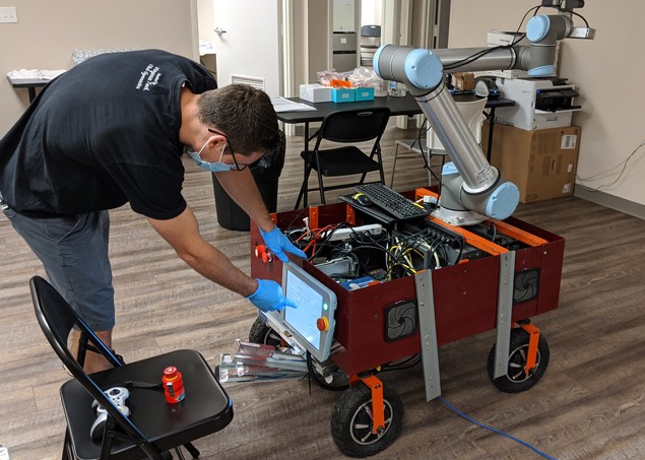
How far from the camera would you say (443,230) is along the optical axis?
2.37 metres

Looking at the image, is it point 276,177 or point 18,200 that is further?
point 276,177

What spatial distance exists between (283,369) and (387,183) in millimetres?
3003

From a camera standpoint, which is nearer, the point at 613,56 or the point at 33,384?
the point at 33,384

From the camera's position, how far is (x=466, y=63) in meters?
2.07

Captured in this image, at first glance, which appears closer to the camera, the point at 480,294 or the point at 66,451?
the point at 66,451

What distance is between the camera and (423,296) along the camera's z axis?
2.01 meters

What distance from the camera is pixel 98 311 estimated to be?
2.05 metres

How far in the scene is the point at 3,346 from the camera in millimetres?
2794

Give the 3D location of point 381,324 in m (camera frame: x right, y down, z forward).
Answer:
(0.19, 0.30, 1.98)

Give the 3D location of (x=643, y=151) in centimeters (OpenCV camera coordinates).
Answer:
(228, -55, 429)

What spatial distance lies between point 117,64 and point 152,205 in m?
0.43

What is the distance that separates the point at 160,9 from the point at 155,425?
492cm

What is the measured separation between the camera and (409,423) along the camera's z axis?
90.9 inches

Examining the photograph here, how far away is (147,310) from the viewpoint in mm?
3102

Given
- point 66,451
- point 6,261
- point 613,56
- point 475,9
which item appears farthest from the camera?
point 475,9

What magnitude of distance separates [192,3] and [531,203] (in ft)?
11.8

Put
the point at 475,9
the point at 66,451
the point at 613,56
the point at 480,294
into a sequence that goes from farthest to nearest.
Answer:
1. the point at 475,9
2. the point at 613,56
3. the point at 480,294
4. the point at 66,451

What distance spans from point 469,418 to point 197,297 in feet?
5.07

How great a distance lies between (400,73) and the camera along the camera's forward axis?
6.50 feet

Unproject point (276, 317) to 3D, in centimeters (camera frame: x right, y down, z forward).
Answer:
(-17, 32, 228)

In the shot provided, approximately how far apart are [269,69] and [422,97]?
4.66 meters

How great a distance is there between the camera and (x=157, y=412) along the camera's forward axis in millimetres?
1692
